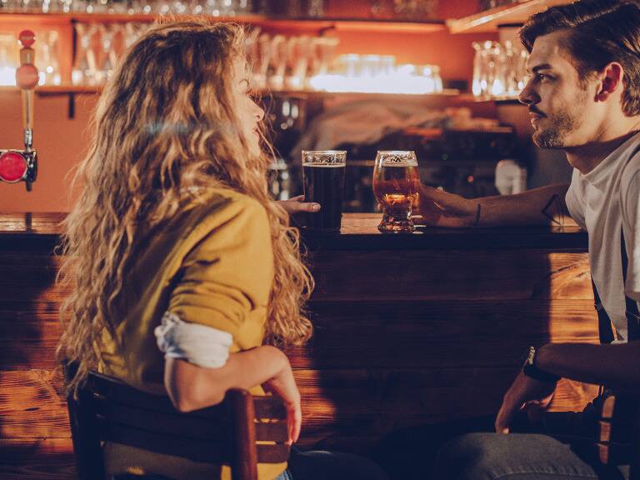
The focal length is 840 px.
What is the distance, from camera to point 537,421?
144 centimetres

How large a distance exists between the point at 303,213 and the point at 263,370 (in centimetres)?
68

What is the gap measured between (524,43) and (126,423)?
1086 millimetres

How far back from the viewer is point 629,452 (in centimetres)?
112

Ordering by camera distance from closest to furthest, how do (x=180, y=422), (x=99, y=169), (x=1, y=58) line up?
(x=180, y=422) < (x=99, y=169) < (x=1, y=58)

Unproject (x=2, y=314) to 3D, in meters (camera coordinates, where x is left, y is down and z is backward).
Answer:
(0.64, 0.15, -1.72)

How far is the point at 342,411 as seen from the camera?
177 centimetres

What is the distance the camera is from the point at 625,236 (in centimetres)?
131

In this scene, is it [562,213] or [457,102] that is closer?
[562,213]

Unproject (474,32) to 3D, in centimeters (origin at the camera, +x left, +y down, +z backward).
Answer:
(-87, -117, -470)

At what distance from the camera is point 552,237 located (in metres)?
1.75

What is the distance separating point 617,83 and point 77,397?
3.48 feet

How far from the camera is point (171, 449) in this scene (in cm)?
107

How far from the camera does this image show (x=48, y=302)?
5.62ft

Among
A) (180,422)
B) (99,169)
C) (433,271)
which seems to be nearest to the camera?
(180,422)

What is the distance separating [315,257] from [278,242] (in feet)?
1.31

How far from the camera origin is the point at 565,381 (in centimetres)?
182

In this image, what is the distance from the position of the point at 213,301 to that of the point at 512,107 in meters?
3.66

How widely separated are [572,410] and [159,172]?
111cm

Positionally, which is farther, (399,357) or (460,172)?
(460,172)

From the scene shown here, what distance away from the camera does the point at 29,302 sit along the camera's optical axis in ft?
5.62

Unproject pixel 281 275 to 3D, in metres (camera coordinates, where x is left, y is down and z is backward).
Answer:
(0.06, 0.06, -1.35)

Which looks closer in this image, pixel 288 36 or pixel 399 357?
pixel 399 357
